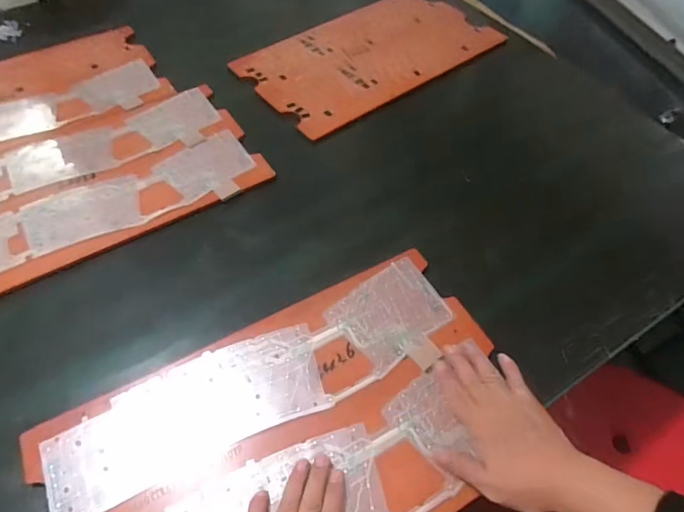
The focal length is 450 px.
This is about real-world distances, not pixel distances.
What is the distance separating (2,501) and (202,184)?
40.2cm

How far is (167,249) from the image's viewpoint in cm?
55.6

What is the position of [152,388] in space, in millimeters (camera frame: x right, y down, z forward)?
(-196, 137, 471)

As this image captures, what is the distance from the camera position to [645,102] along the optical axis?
830 millimetres

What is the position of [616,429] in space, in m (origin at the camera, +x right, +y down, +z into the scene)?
(0.444, 0.281, 0.752)

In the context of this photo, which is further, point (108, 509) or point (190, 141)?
point (190, 141)

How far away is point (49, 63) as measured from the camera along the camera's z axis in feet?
2.543

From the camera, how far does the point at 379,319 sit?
52.2 cm

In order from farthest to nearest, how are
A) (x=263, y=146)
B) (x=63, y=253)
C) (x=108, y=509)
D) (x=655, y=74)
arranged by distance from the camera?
1. (x=655, y=74)
2. (x=263, y=146)
3. (x=63, y=253)
4. (x=108, y=509)

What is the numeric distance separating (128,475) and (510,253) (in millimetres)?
501

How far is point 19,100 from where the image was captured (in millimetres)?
724

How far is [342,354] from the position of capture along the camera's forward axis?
498 mm

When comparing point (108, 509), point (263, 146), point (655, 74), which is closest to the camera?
point (108, 509)

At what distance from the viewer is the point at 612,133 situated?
640mm

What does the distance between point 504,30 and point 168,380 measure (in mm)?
829

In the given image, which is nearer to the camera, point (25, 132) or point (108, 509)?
point (108, 509)

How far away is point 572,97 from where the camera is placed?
2.299 ft

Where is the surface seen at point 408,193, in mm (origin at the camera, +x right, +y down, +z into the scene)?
(91, -86, 618)

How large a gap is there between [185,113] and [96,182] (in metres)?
0.176

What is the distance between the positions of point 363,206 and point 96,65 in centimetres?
55.4

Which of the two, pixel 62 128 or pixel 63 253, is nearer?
pixel 63 253

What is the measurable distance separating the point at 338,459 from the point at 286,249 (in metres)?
0.258

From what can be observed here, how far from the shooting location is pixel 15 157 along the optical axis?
64.5 cm
